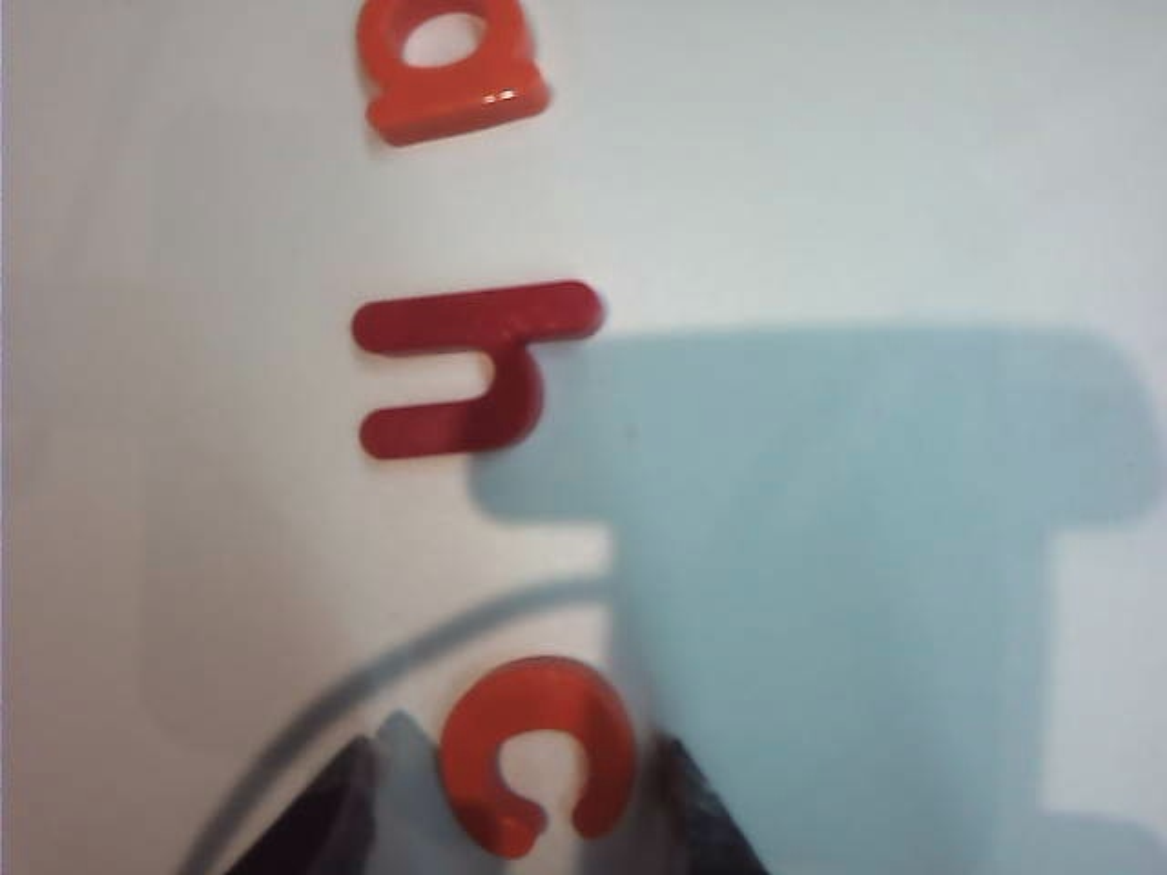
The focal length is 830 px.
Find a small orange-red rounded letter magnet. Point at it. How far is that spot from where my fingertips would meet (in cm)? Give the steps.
Where the fingertips would meet: pixel (516, 757), depth ≈ 9.6 cm
Small orange-red rounded letter magnet: pixel (496, 86), depth ≈ 10.6 cm
Forward = object depth - fingertip depth = 10.6 - 9.6 = 1.0 cm
Right of the fingertips ≈ -0.3 cm
Down from the fingertips ≈ -8.2 cm
Total distance = √(forward² + right² + down²) = √(1.0² + (-0.3)² + (-8.2)²) = 8.3 cm
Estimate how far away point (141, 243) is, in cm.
11.6
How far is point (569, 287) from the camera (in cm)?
10.4
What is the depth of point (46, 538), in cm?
11.6
